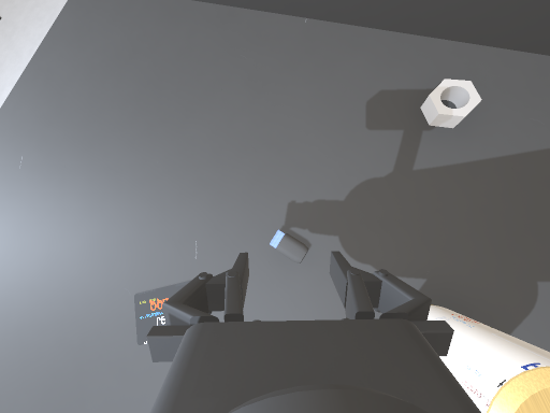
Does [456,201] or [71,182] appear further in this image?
[71,182]

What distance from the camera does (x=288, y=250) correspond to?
0.22 metres

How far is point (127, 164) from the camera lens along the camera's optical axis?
11.80 inches

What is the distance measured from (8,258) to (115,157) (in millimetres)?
200

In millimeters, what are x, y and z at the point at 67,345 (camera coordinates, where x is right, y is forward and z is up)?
(-242, 262, -162)

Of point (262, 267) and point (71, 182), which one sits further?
point (71, 182)

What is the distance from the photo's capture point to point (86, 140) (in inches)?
12.70

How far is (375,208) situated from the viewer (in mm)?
228

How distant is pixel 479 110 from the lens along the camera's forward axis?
22.8 centimetres

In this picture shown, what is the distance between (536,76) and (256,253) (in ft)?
1.09

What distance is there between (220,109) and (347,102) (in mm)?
156

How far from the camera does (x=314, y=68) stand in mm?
275

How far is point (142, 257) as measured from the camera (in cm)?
26.7

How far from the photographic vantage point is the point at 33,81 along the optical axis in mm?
372

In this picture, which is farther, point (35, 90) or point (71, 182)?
point (35, 90)

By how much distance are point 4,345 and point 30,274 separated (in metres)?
0.09

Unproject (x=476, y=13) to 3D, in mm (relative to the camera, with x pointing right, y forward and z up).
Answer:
(261, 290, 249)
